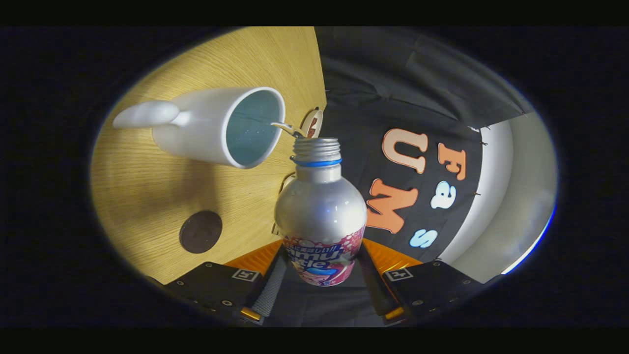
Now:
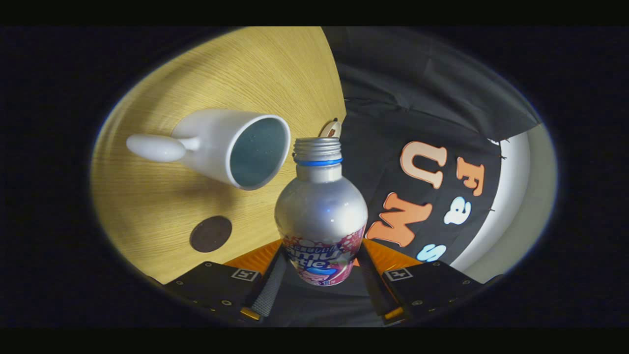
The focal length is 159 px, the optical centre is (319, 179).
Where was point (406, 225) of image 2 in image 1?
[394, 211]
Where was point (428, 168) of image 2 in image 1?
[410, 154]
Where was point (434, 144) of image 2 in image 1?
[414, 131]
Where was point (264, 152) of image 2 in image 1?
[257, 132]
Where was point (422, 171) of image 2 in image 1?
[405, 157]
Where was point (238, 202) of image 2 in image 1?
[225, 194]
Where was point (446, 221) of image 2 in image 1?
[433, 205]
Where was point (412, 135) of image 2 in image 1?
[392, 123]
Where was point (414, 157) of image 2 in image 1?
[396, 144]
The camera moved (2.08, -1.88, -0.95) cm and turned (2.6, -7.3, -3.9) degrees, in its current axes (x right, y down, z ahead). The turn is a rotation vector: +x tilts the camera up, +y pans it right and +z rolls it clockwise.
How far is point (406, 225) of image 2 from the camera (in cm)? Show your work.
Same point in image 1: (394, 211)
Lens distortion: too large to triangulate
Estimated depth ≈ 72.4 cm
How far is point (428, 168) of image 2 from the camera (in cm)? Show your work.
Same point in image 1: (410, 154)
Lens distortion: too large to triangulate
Estimated depth ≈ 71.7 cm
